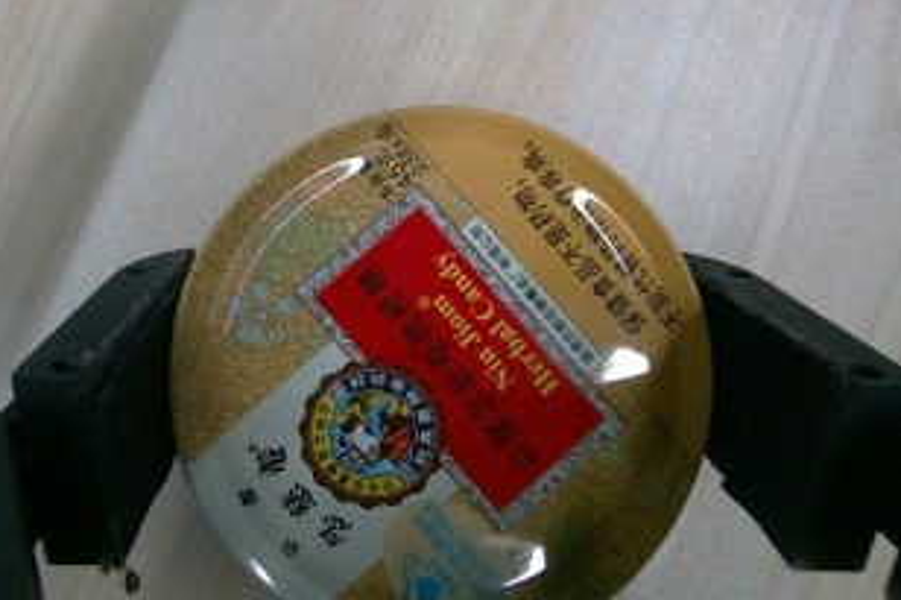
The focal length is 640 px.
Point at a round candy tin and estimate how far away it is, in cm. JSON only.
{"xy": [443, 370], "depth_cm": 7.2}
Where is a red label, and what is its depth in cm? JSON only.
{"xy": [411, 302], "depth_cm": 7.2}
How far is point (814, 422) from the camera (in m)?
0.07
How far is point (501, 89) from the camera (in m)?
0.11
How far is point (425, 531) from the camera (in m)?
0.07
